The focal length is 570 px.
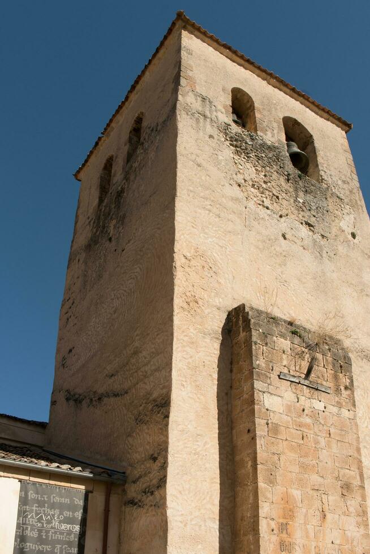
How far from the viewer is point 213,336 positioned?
686 cm

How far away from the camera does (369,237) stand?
399 inches

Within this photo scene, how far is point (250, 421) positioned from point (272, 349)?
3.14 feet

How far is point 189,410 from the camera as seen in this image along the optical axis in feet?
20.5

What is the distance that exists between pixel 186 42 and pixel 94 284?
14.7 feet

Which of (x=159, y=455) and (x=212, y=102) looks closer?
(x=159, y=455)

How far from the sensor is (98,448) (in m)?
7.55

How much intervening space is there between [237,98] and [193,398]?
6.27 meters

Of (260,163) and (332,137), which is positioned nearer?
(260,163)

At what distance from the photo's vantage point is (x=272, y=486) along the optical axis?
5.88m

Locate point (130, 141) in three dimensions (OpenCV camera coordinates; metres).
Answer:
(-1.01, -2.52, 10.49)

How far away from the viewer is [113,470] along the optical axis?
6.79m

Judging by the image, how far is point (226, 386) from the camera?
669 cm

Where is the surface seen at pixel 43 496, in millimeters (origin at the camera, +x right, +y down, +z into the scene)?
(-1544, 2394, 6168)

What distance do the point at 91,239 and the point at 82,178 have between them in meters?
2.60

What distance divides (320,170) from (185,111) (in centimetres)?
310

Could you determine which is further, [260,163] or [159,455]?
[260,163]

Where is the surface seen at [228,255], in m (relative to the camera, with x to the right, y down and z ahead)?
(0.60, -0.29, 7.70)

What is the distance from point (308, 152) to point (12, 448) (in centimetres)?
744

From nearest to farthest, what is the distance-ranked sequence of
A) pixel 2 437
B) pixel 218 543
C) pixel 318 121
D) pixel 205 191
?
pixel 218 543, pixel 205 191, pixel 2 437, pixel 318 121

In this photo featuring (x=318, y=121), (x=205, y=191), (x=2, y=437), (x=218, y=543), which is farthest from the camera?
(x=318, y=121)

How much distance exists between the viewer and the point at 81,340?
9336 mm

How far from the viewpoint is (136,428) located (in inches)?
263
